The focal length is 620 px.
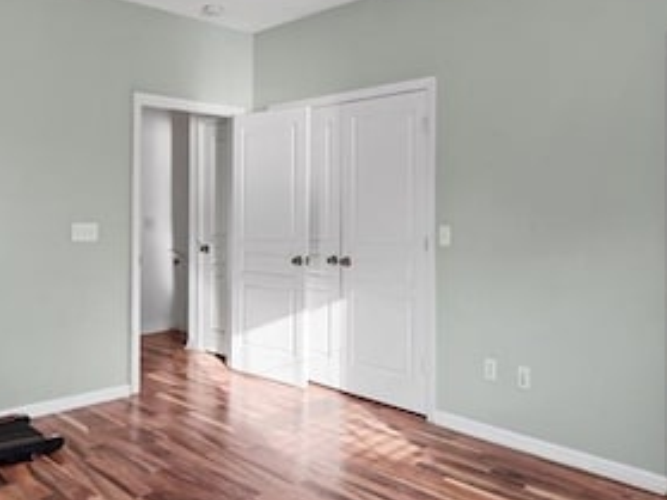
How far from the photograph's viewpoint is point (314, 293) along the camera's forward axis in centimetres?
459

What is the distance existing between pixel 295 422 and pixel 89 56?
2718 mm

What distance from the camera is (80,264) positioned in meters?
4.18

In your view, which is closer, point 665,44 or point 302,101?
point 665,44

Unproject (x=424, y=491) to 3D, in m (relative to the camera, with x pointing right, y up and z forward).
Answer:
(0.43, -1.11, 2.96)

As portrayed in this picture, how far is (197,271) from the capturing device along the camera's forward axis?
5713 mm

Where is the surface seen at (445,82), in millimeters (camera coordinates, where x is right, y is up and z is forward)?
(689, 1027, 3691)

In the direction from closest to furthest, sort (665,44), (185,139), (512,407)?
1. (665,44)
2. (512,407)
3. (185,139)

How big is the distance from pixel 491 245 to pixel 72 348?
2.75m

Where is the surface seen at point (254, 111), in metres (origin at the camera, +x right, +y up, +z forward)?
(-0.63, 1.14, 5.00)

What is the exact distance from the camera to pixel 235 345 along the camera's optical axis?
506cm

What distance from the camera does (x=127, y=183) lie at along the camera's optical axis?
4.34 m

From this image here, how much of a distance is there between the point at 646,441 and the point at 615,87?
5.56ft

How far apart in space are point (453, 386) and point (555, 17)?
2165 mm

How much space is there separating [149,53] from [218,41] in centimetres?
61

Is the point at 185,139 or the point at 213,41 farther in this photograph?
the point at 185,139

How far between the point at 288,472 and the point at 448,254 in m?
1.51

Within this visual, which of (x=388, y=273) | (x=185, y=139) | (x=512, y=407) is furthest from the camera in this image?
(x=185, y=139)

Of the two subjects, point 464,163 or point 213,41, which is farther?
point 213,41

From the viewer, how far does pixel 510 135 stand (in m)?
3.40

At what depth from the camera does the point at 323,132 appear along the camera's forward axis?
4429 mm

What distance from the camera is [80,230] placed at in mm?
4156

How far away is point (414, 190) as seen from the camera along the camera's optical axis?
154 inches
